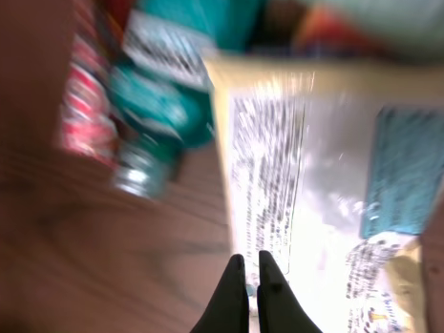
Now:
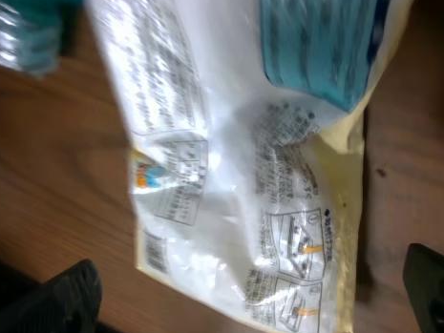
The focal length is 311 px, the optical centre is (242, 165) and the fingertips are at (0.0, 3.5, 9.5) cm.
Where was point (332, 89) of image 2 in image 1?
[412, 225]
